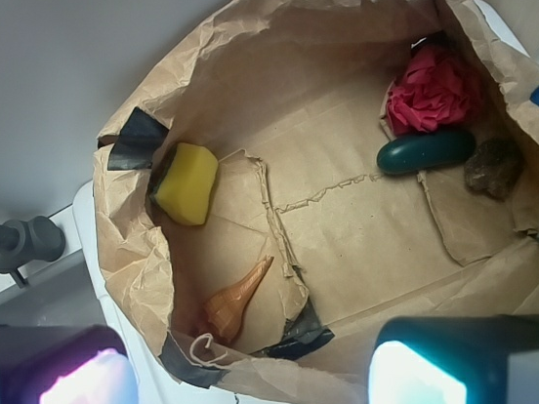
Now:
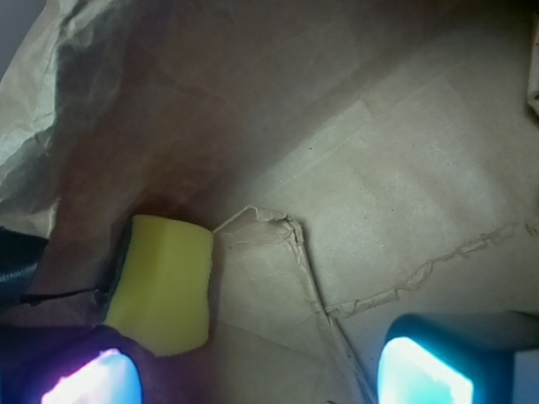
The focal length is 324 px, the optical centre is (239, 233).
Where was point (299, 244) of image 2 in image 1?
[263, 173]
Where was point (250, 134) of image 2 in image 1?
[246, 114]
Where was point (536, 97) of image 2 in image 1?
[382, 118]
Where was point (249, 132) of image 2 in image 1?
[245, 112]
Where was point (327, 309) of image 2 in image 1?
[273, 208]
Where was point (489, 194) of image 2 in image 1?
[355, 160]
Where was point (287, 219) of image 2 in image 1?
[259, 159]
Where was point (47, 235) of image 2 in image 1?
[169, 128]
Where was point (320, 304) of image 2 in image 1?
[270, 205]
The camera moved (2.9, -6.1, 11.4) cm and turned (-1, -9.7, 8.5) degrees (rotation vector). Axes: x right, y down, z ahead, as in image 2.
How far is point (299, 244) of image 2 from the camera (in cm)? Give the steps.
Same point in image 1: (263, 173)
Lens distortion: small
Corrected for the turn = (263, 173) rotated by (1, 9.7, -8.5) degrees = (309, 158)
Parallax in y = 158 - 244 = -86 px
Pixels from centre = 158 - 233 = -75 px
Depth = (focal length * move down - pixels from centre * move ahead) / parallax = (324 * (-6.1) - (-75) * 11.4) / (-86) = (-1976.4 - (-855)) / (-86) = -1121.4 / (-86) = 13.0 cm
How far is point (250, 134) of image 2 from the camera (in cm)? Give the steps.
Same point in image 1: (246, 114)
Lens distortion: small
Corrected for the turn = (246, 114) rotated by (1, 9.7, -8.5) degrees = (283, 102)
Parallax in x = 283 - 250 = 33 px
Pixels from centre = 283 - 239 = 44 px
Depth = (focal length * move right - pixels from centre * move ahead) / parallax = (324 * 2.9 - 44 * 11.4) / 33 = (939.6 - 501.6) / 33 = 438 / 33 = 13.3 cm
